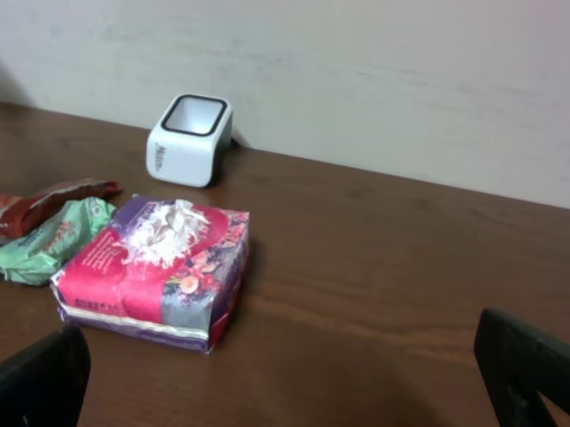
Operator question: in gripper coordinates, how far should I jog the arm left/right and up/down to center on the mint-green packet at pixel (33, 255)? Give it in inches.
7.5 to the left / 3.5 down
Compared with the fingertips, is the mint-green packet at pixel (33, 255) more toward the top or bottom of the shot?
top
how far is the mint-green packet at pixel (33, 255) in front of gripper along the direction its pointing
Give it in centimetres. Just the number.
19.1
